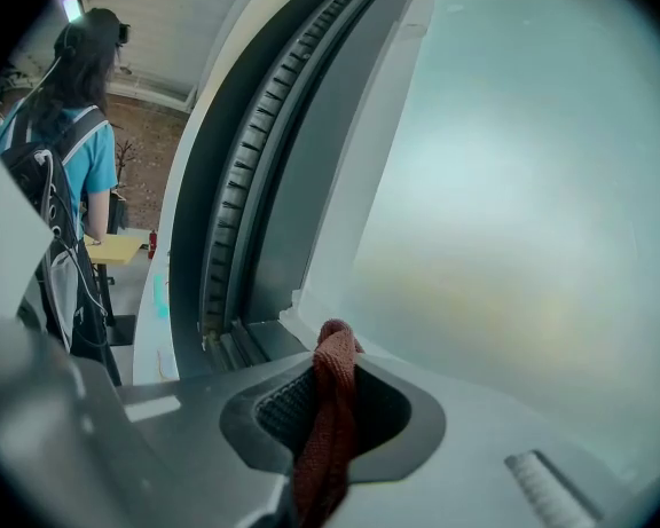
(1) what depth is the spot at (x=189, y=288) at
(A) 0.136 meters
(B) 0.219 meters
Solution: A
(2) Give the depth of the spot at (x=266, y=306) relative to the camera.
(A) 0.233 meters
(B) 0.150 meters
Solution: B
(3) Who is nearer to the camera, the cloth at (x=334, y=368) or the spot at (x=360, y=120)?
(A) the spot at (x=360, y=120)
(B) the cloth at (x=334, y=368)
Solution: B
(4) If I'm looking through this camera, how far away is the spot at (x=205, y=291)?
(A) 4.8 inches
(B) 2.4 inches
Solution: A
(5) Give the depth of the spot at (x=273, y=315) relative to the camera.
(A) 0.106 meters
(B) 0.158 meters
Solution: B
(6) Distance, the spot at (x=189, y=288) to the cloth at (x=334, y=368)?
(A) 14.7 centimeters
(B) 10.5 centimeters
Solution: A
